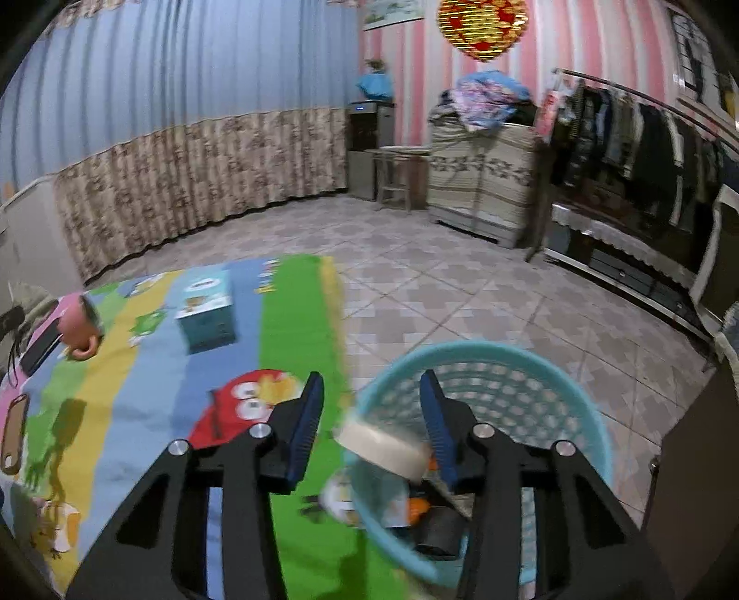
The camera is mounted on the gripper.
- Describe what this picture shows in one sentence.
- Two dark grippers reach over a colourful cartoon-print surface and a teal basket holding a few items, in a tiled room with blue curtains and a rack of clothes.
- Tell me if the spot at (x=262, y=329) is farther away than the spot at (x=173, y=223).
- No.
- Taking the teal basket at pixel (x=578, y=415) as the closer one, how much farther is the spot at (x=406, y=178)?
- In this image, the spot at (x=406, y=178) is behind the teal basket at pixel (x=578, y=415) by roughly 2.19 m.
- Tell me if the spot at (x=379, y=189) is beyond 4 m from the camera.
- No.
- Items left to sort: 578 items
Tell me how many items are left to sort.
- 578 items
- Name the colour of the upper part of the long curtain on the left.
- Light blue
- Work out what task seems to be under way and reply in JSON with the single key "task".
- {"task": "putting items into a basket"}
